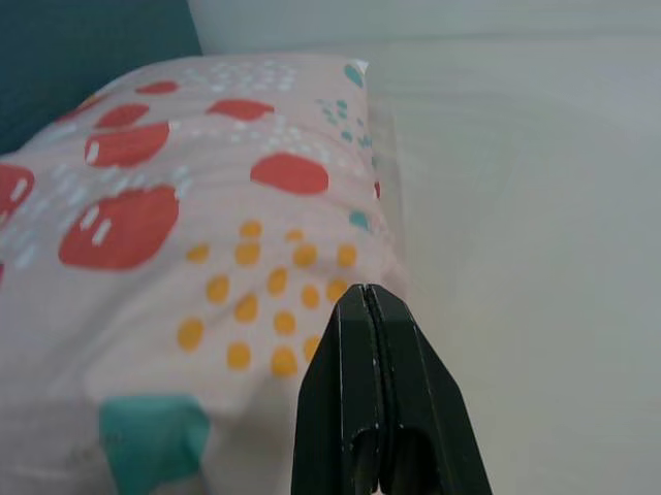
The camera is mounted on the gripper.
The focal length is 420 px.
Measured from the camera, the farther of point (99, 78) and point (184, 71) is point (99, 78).
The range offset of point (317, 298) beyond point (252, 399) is 4 centimetres.
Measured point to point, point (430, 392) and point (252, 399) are 15 centimetres apart.
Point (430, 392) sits 7 centimetres from the camera.
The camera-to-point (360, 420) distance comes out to 7 centimetres.
